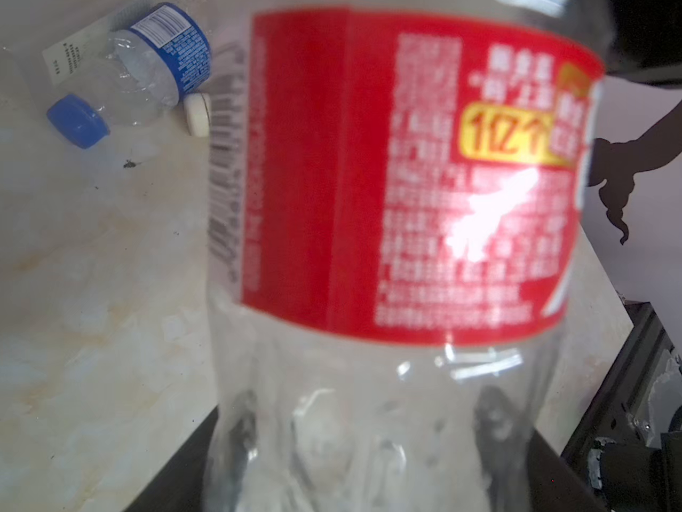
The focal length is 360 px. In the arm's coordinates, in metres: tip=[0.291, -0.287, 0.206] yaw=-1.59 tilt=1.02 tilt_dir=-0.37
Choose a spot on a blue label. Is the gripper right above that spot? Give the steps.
Blue label: pixel (167, 28)
Spot straight below the gripper: (220, 407)
Gap right in the image ≈ -0.083 m
Gap up in the image ≈ 0.230 m
Image right, in the arm's axes = (cos(yaw), sin(yaw)) = (cos(-1.59), sin(-1.59)) = (-0.019, -1.000)
Image up, in the arm's axes = (-sin(yaw), cos(yaw)) = (1.000, -0.019)
Move = gap right × image right + gap up × image up = -0.083 × (-0.019, -1.000) + 0.230 × (1.000, -0.019) = (0.232, 0.079) m
Target = tip + move = (0.291, -0.287) + (0.232, 0.079) = (0.523, -0.208) m
Length of the move = √(0.232² + 0.079²) = 0.245 m
Lined up (within 0.02 m)? 0.245 ≥ 0.02, so no
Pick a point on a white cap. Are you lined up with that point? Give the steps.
White cap: pixel (196, 101)
Spot straight below the gripper: (220, 407)
Gap right in the image ≈ -0.056 m
Gap up in the image ≈ 0.199 m
Image right, in the arm's axes = (cos(yaw), sin(yaw)) = (cos(-1.59), sin(-1.59)) = (-0.019, -1.000)
Image up, in the arm's axes = (-sin(yaw), cos(yaw)) = (1.000, -0.019)
Move = gap right × image right + gap up × image up = -0.056 × (-0.019, -1.000) + 0.199 × (1.000, -0.019) = (0.200, 0.052) m
Target = tip + move = (0.291, -0.287) + (0.200, 0.052) = (0.491, -0.235) m
Length of the move = √(0.200² + 0.052²) = 0.207 m
Lined up (within 0.02 m)? 0.207 ≥ 0.02, so no
